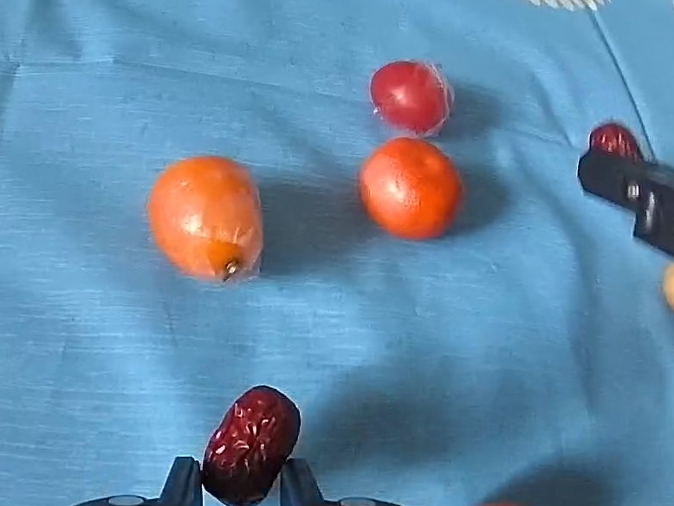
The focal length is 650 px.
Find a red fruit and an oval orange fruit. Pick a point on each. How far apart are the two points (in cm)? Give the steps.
Red fruit: at (249, 449), depth ≈ 14.4 cm
Oval orange fruit: at (201, 206), depth ≈ 18.9 cm
Offset across the image ≈ 6.4 cm
Depth offset = 18.9 − 14.4 = 4.5 cm
Distance = √(offset across the image² + depth offset²) = √(6.4² + 4.5²) = 7.8 cm
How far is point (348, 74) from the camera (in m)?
0.257
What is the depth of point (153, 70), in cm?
23.6
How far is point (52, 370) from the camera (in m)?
0.186
